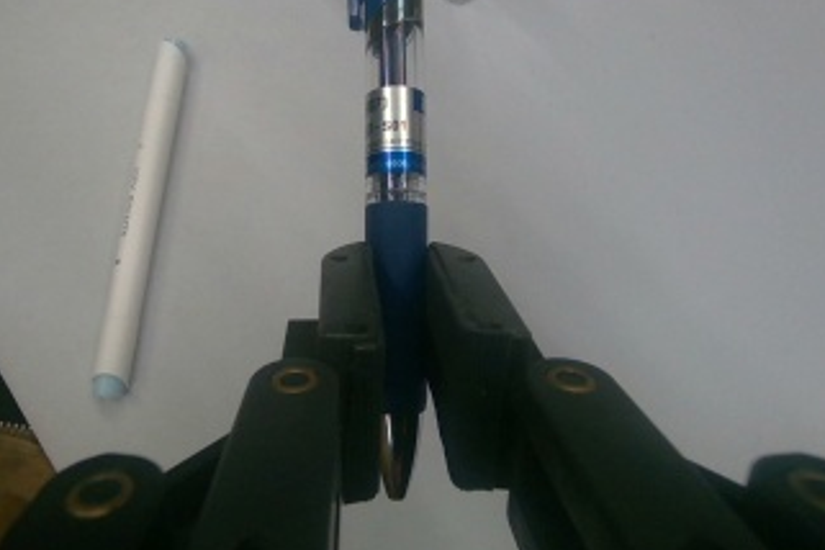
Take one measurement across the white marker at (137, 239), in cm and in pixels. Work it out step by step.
Real size ≈ 14.4 cm
Endpoints: (107, 396), (176, 43)
Size in pixels = √((176 - 107)² + (396 - 43)²) = 360 px
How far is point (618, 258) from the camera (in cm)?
21.6
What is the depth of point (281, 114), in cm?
23.7
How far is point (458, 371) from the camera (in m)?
0.073
